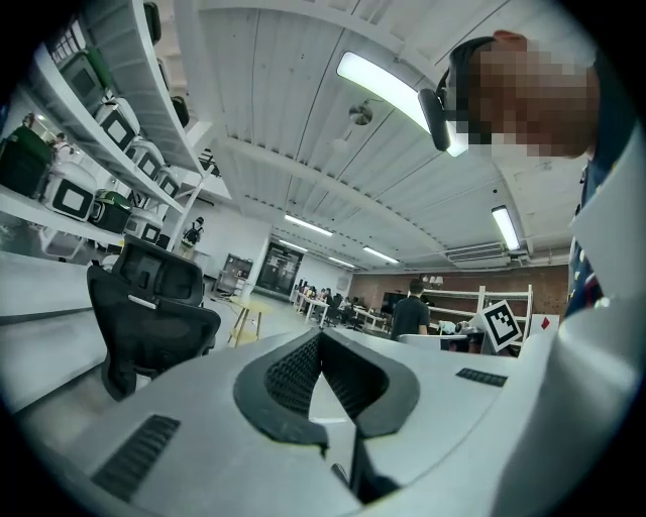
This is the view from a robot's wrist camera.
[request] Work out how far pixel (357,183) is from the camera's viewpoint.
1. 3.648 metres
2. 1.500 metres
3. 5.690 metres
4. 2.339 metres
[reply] 4
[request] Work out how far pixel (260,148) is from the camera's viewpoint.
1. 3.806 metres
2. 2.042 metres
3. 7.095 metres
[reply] 2
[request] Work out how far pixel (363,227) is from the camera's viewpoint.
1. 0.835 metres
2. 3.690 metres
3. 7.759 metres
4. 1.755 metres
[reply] 2
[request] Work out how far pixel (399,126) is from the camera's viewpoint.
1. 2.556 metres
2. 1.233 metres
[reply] 2
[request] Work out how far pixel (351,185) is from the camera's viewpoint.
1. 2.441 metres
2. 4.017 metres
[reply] 1
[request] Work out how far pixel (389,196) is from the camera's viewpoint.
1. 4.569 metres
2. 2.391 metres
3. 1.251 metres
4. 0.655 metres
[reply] 2
